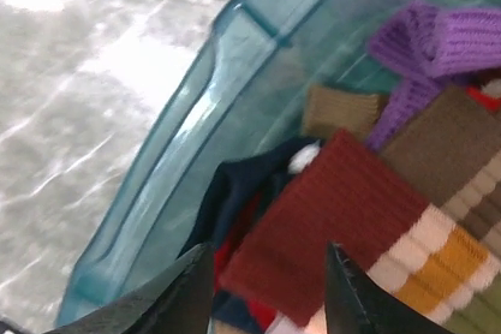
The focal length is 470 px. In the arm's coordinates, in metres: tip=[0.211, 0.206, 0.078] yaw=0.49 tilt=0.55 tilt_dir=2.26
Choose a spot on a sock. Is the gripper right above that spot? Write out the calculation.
Sock: pixel (496, 182)
Going straight down, the gripper lands at: (274, 234)
Offset right in the picture ≈ 0.074 m
Offset up in the picture ≈ 0.020 m
Picture right, in the arm's axes = (cos(yaw), sin(yaw)) = (cos(0.49), sin(0.49)) = (0.882, 0.471)
Picture up, in the arm's axes = (-sin(yaw), cos(yaw)) = (-0.471, 0.882)
Move = offset right × picture right + offset up × picture up = 0.074 × (0.882, 0.471) + 0.020 × (-0.471, 0.882) = (0.056, 0.052) m
New position = tip + move = (0.211, 0.206) + (0.056, 0.052) = (0.267, 0.258) m
Length of the move = √(0.056² + 0.052²) = 0.076 m
Lined up (within 0.02 m)? 0.076 ≥ 0.02, so no
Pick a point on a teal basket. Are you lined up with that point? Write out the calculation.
Teal basket: pixel (293, 29)
Going straight down, the gripper lands at: (274, 234)
Offset right in the picture ≈ 0.009 m
Offset up in the picture ≈ 0.068 m
Picture right, in the arm's axes = (cos(yaw), sin(yaw)) = (cos(0.49), sin(0.49)) = (0.882, 0.471)
Picture up, in the arm's axes = (-sin(yaw), cos(yaw)) = (-0.471, 0.882)
Move = offset right × picture right + offset up × picture up = 0.009 × (0.882, 0.471) + 0.068 × (-0.471, 0.882) = (-0.024, 0.064) m
New position = tip + move = (0.211, 0.206) + (-0.024, 0.064) = (0.187, 0.270) m
Length of the move = √((-0.024)² + 0.064²) = 0.068 m
Lined up (within 0.02 m)? 0.068 ≥ 0.02, so no
